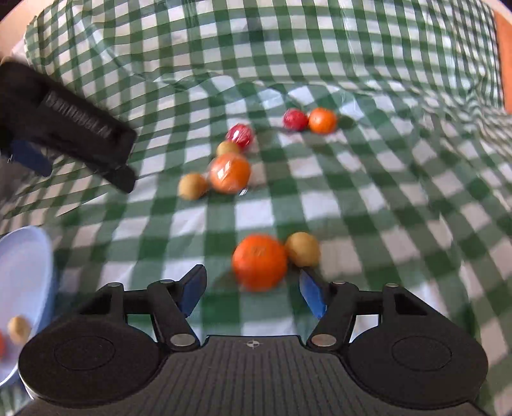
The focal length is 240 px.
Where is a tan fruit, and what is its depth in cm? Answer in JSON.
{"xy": [302, 249], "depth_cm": 15.5}
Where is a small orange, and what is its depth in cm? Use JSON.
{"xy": [323, 120], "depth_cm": 28.0}
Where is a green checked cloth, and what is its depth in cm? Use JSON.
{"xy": [400, 179], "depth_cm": 22.5}
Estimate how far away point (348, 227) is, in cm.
18.7
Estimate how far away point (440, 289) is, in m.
0.13
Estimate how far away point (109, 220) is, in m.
0.22
